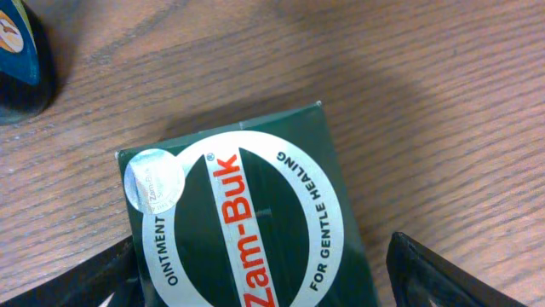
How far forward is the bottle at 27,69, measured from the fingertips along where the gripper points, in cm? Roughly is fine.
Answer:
2
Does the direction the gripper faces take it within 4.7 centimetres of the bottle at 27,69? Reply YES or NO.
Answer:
NO
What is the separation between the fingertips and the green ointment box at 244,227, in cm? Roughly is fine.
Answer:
3
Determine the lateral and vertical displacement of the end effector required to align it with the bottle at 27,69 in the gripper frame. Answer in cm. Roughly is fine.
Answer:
8 to the left, 6 up
